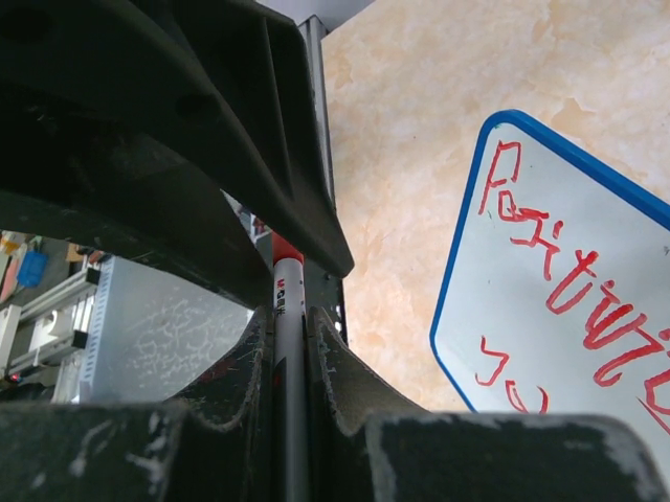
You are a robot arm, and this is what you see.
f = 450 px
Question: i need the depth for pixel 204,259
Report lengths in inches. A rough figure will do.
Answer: 5

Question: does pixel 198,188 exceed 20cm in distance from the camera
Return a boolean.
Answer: False

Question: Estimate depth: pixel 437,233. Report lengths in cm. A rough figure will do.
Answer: 43

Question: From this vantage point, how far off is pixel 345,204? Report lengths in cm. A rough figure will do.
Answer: 51

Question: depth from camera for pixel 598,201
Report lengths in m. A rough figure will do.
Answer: 0.18

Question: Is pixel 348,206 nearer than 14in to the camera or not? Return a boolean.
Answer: False

